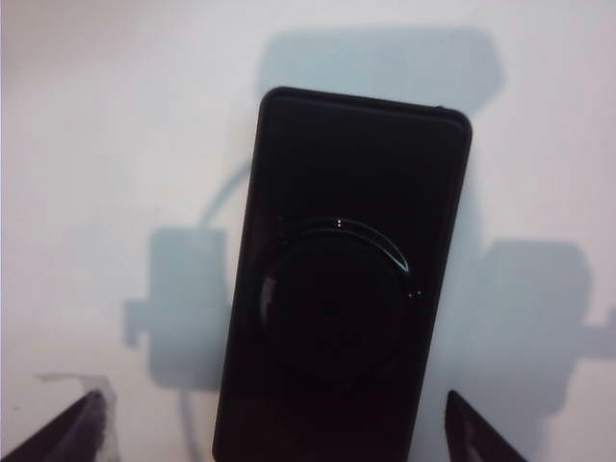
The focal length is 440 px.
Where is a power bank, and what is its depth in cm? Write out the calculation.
Position in the image: (346, 269)
Endpoints: (237, 271), (438, 299)
Span in the image = sqrt((438 - 237)^2 + (299 - 271)^2) = 203 px
True span ≈ 7.1 cm
Distance from the camera = focal length * true span / span in the image = 440 * 7.1 / 203 = 15.4 cm
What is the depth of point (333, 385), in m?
0.155
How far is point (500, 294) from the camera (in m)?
0.161
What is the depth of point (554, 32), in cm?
14.9
